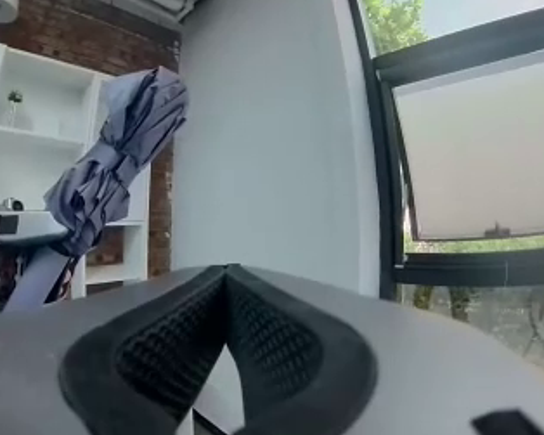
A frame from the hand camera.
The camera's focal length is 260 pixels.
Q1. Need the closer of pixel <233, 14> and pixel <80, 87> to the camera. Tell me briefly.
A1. That's pixel <80, 87>.

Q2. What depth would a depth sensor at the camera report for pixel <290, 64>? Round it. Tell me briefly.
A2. 97 centimetres from the camera.

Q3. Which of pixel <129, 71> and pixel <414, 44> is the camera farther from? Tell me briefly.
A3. Pixel <129, 71> is further away.

